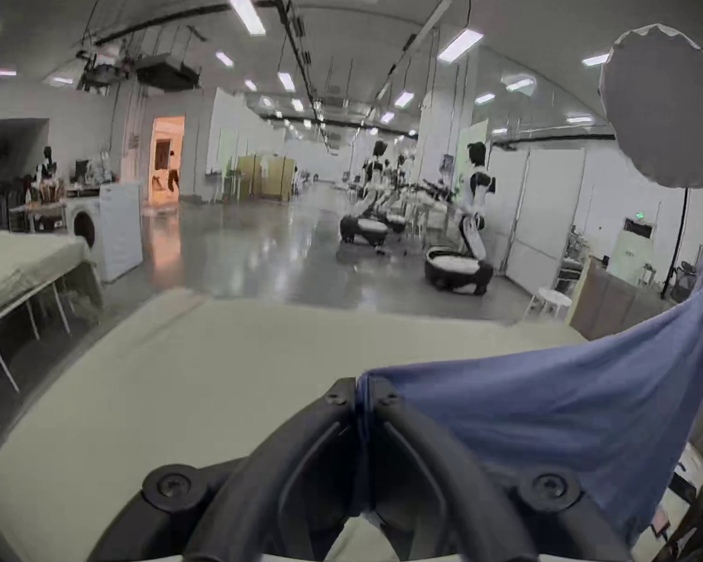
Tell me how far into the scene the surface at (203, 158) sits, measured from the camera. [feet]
17.9 ft
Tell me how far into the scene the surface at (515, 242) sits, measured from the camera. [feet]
9.9 ft
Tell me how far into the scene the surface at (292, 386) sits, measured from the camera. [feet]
2.0 ft
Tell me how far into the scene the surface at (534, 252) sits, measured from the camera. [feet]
8.7 ft
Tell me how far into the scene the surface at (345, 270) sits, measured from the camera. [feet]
9.6 ft
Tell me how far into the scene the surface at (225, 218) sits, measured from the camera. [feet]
15.3 ft
